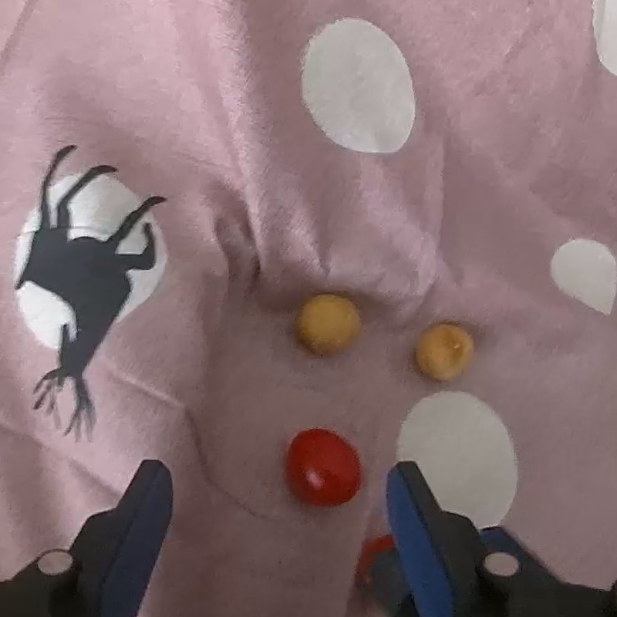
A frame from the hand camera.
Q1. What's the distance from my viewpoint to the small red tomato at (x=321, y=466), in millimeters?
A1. 166 mm

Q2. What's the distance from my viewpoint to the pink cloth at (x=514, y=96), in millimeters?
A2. 203 mm

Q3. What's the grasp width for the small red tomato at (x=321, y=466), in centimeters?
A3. 2.7 cm

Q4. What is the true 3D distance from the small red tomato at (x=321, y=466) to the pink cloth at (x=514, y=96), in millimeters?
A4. 210 mm

